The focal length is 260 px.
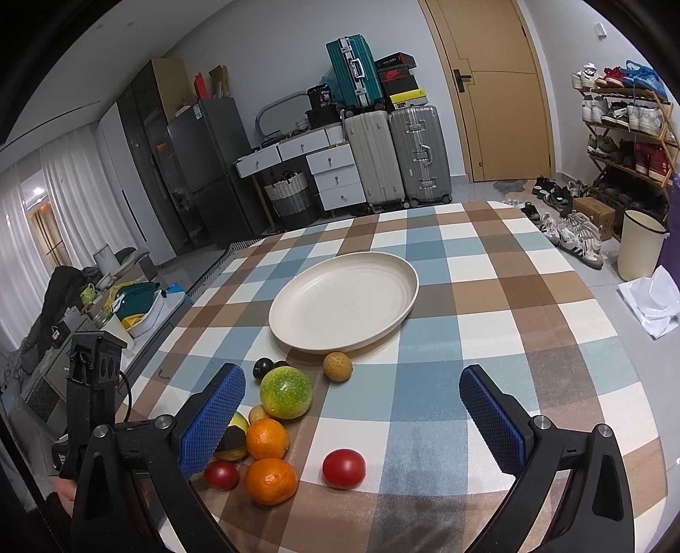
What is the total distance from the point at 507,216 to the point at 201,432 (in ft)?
1.828

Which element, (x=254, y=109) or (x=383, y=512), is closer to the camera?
(x=383, y=512)

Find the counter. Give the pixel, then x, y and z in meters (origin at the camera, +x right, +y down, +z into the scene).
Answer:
(488,297), at (0.164, 0.003, 0.286)

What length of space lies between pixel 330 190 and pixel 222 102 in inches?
55.59

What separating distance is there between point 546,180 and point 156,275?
10.207ft

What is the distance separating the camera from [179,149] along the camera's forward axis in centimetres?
173.2

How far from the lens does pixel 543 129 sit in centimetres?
150.0

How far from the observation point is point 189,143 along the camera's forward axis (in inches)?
66.49

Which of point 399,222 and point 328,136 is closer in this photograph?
point 399,222

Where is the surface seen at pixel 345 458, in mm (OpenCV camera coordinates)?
(-5, 116, 160)

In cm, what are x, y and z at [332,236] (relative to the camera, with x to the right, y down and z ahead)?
(-4.4, -13.1, 56.9)

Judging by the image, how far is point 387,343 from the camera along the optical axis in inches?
10.83

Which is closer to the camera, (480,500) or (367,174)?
(480,500)

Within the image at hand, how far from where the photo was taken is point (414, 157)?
1.575m

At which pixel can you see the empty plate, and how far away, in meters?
[344, 302], 0.349 meters

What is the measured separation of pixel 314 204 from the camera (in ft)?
6.856

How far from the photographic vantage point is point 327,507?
14.9cm

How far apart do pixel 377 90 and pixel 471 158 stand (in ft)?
3.380

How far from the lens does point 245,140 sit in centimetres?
203.3
